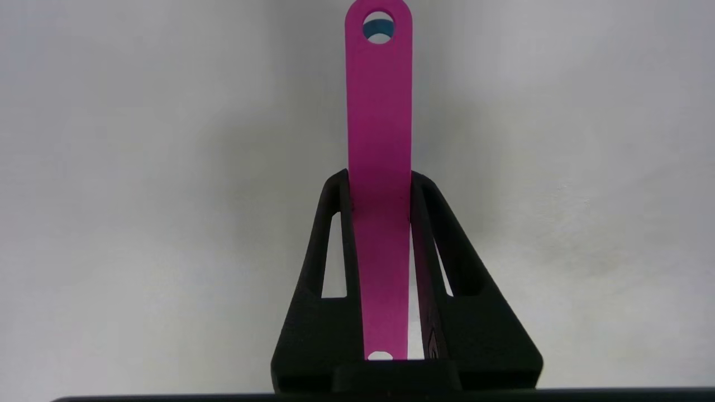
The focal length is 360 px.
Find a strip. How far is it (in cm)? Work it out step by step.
Location: (379, 111)
Edges: (349, 179), (411, 179)
Span in pixels = 411 − 349 = 62 px
Actual span ≈ 1.9 cm
Depth = focal length × actual span / span in pixels = 360 × 1.9 / 62 = 11.0 cm
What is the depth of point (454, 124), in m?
0.140
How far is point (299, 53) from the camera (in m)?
0.137
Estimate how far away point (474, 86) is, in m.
0.137
